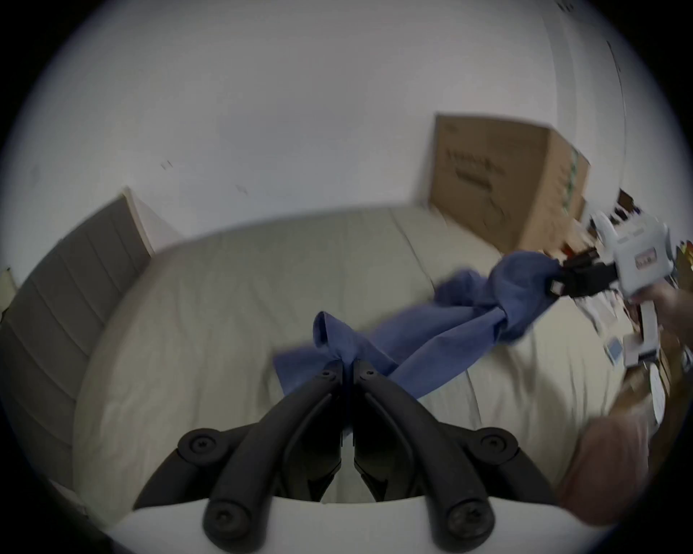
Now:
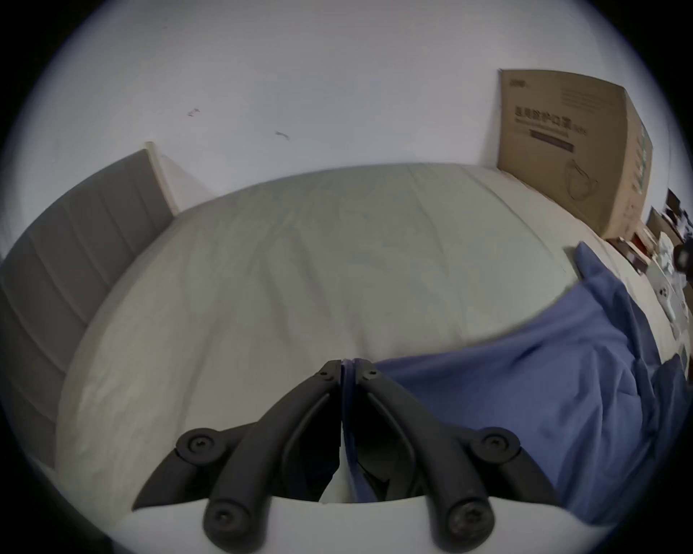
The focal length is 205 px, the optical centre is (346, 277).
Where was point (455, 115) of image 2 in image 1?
[388, 161]
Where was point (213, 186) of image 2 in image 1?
[184, 229]
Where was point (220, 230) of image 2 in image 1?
[199, 279]
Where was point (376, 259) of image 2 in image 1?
[303, 306]
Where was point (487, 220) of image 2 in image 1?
[389, 267]
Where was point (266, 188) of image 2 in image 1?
[230, 236]
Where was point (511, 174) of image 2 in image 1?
[439, 207]
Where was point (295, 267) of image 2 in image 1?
[256, 313]
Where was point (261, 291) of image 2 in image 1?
[237, 329]
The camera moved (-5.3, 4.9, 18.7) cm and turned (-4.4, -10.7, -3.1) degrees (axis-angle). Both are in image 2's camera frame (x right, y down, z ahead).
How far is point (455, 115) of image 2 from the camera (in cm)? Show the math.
In image 1: (388, 161)
Lens distortion: too large to triangulate
Estimated depth ≈ 57.2 cm
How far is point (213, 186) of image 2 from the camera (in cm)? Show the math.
In image 1: (184, 229)
Lens distortion: too large to triangulate
Estimated depth ≈ 69.3 cm
